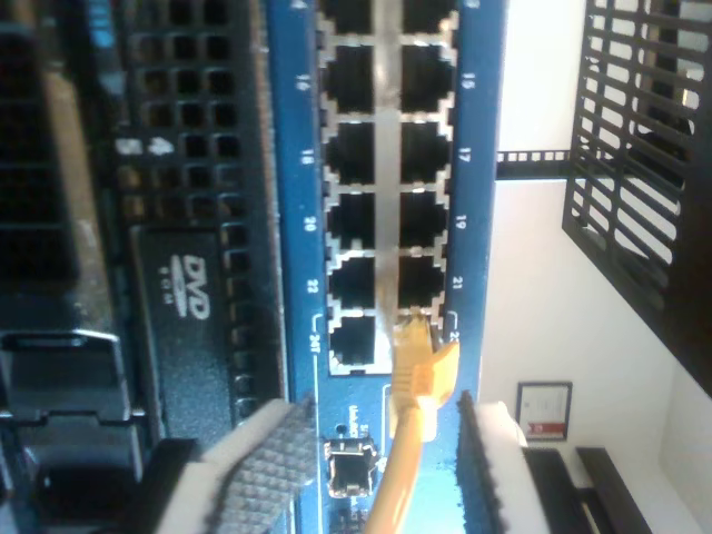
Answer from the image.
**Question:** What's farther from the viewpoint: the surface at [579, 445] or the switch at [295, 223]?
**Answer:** The surface at [579, 445]

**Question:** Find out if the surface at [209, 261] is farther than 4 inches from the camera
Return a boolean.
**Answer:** True

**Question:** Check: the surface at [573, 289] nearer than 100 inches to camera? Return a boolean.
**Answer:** False

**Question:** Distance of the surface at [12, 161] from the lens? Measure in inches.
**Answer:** About 4.6 inches

